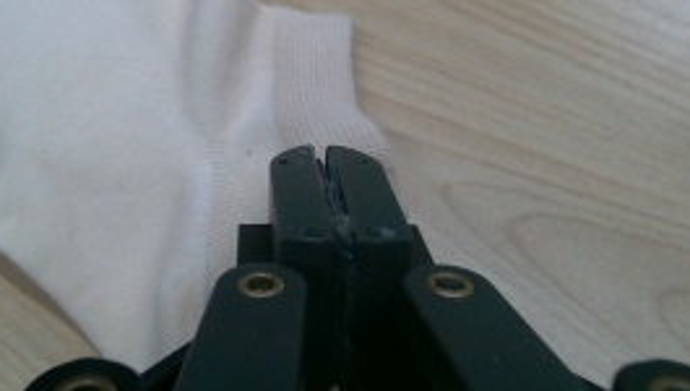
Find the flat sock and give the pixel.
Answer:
(48, 126)

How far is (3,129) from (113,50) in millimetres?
27

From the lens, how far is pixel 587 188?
126 mm

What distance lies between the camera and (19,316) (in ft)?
0.366

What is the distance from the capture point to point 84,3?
12.2 cm

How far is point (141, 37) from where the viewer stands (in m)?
0.118

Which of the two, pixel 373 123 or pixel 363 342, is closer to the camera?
pixel 363 342

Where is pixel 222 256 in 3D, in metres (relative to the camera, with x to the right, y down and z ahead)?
(-0.020, 0.010, 0.092)

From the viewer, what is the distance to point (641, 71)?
139mm

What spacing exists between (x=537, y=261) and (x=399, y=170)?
1.30 inches

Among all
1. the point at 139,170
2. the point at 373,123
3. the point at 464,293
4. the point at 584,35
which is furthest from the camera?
the point at 584,35

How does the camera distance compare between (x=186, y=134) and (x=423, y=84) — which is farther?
(x=423, y=84)

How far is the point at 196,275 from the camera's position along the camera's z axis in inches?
3.56

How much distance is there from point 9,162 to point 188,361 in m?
0.068

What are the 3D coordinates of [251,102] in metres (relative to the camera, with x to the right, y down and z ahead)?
(-0.019, -0.019, 0.114)

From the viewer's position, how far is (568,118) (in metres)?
0.133

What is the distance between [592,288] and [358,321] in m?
0.059

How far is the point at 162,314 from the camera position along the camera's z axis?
0.089 meters
